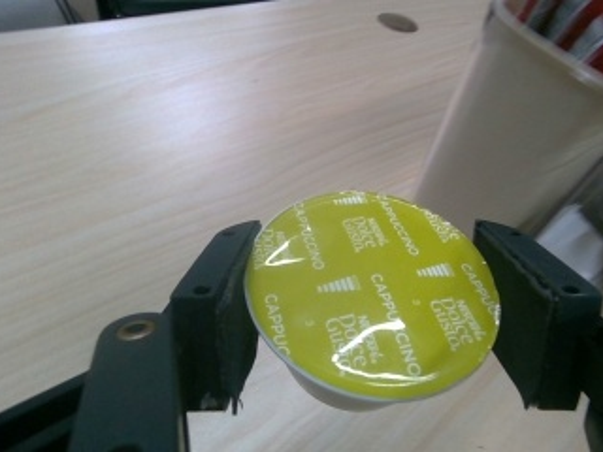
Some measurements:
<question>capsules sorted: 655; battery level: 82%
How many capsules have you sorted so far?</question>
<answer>I have sorted 655 capsules so far.</answer>
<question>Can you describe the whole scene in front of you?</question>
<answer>My two dark gripper fingers are on either side of a capsule with a glossy, printed yellow-green lid. Below is a pale wood-grain surface with a small round dark spot near the top. On the right stands a whitish container holding red-and-white striped items.</answer>
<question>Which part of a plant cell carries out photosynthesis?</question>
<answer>The chloroplast.</answer>
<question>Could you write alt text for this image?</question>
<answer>A coffee capsule with a shiny yellow-green lid sits between two black gripper fingers over a pale wooden table.</answer>
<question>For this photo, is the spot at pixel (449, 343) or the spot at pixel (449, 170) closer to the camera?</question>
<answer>spot at pixel (449, 343)</answer>
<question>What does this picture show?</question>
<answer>It shows my black gripper fingers around a yellow-green Nescafé Dolce Gusto cappuccino capsule, above a light wood-grain table.</answer>
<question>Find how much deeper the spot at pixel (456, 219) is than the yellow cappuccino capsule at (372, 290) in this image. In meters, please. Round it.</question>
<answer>0.13</answer>
